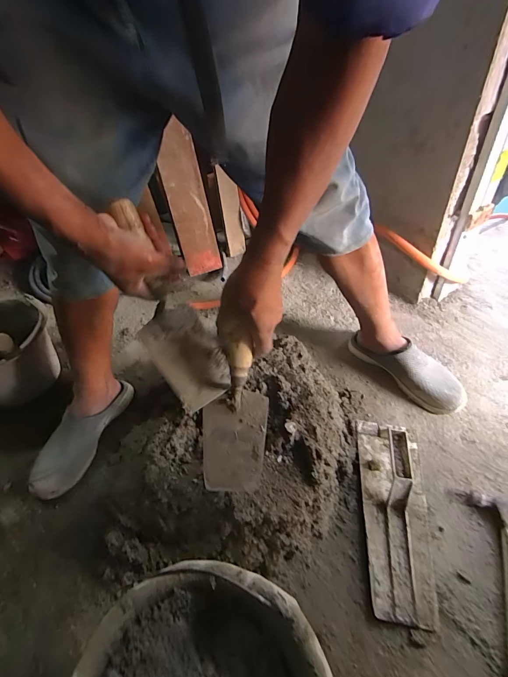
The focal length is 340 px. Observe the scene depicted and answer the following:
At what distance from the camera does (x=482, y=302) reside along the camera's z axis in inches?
34.00

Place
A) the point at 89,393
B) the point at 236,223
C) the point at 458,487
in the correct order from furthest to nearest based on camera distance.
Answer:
1. the point at 236,223
2. the point at 89,393
3. the point at 458,487

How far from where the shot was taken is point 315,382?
668 mm

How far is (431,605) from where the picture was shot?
46.8 cm

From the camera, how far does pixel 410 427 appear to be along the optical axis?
2.158 ft

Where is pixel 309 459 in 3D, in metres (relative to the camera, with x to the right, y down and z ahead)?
(0.091, 0.198, 0.558)

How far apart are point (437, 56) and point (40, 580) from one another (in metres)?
1.078

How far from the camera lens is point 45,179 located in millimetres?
350

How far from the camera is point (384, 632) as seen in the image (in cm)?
45.6

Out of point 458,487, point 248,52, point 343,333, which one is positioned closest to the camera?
point 248,52

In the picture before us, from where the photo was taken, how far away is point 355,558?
1.699ft

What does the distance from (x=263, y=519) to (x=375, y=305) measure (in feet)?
1.402

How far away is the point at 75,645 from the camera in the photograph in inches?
18.63

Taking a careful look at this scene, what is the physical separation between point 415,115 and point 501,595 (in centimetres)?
79.4

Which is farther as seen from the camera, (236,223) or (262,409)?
(236,223)

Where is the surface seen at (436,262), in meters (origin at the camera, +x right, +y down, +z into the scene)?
(0.430, -0.179, 0.802)

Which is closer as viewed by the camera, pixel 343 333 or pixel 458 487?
pixel 458 487

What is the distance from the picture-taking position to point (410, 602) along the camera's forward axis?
468 mm

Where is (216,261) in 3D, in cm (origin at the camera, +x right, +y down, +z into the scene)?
(-11.4, -23.6, 104.0)

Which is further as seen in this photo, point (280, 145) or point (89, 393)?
point (89, 393)

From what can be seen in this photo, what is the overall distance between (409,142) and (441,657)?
834 millimetres

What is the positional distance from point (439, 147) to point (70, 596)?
3.233 ft

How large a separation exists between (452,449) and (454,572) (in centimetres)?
19.7
